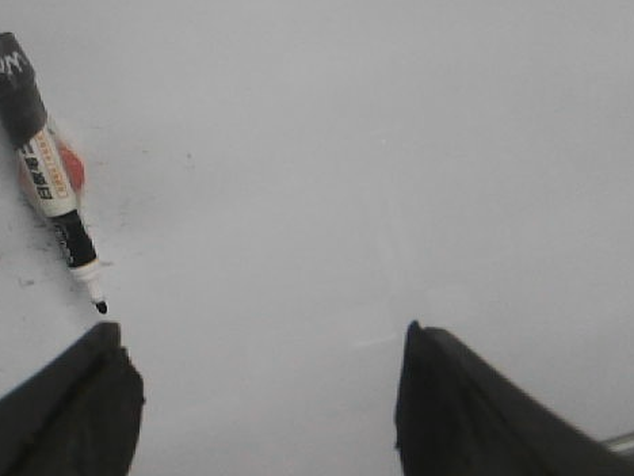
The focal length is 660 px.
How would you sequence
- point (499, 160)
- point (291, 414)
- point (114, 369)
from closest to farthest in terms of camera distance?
point (114, 369) → point (499, 160) → point (291, 414)

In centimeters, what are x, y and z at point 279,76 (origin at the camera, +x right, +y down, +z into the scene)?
(-1.8, -8.0, 32.7)

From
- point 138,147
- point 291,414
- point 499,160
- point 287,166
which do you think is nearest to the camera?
point 138,147

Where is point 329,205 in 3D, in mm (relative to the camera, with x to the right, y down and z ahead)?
(7, -18, 361)

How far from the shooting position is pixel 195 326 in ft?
1.203

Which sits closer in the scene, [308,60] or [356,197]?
[308,60]

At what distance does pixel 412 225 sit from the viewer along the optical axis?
380 mm

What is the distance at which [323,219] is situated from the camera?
36.3 centimetres

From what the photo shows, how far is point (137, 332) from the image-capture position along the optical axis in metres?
0.359

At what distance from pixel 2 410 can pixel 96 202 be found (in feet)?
0.843

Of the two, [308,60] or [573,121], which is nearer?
[308,60]

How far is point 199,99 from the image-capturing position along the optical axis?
320 millimetres

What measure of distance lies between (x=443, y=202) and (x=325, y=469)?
18.5 centimetres

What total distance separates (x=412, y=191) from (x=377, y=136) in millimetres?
40

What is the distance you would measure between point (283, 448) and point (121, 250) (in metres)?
0.164

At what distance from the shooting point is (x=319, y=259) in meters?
0.372

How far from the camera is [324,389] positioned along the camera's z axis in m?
0.405

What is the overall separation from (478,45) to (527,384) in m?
0.221

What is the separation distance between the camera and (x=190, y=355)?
373 millimetres

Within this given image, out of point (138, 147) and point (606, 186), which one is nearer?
point (138, 147)

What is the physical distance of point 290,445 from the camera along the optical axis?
414mm

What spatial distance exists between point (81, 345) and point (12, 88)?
0.669 ft

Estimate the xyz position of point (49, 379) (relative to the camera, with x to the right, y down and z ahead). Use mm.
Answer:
(-37, 20, 91)
